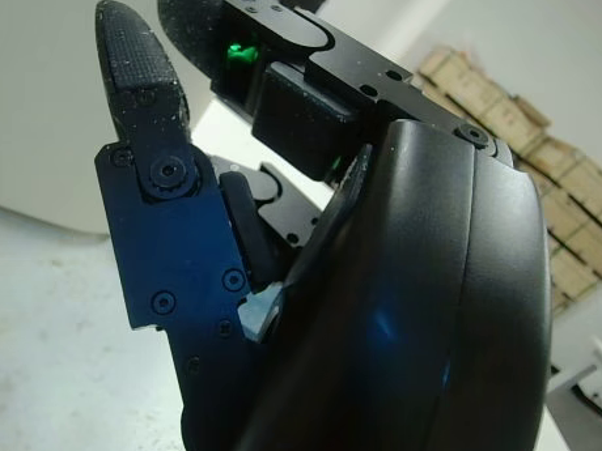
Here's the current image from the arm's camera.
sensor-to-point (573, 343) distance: 3.292 m
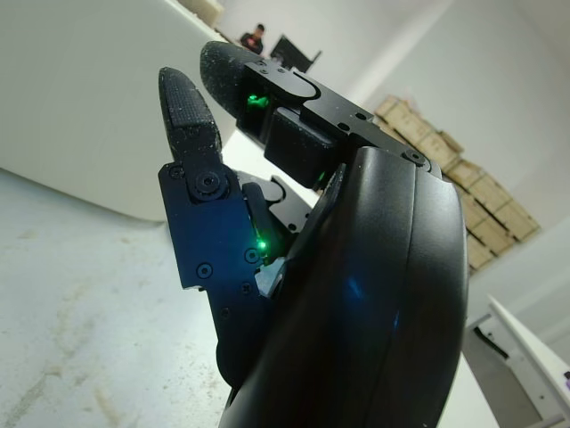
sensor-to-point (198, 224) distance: 0.073 m
